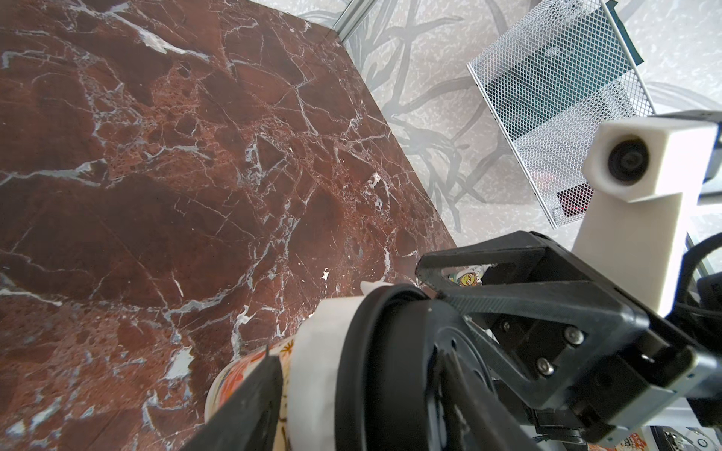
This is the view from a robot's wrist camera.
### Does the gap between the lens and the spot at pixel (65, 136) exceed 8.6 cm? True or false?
true

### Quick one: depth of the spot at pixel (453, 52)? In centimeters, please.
56.4 cm

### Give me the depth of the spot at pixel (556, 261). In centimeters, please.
15.1 cm

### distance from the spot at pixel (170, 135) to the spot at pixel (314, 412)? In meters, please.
0.267 m

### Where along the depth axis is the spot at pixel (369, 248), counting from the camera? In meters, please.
0.388 m

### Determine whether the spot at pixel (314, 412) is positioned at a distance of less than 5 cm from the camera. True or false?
false

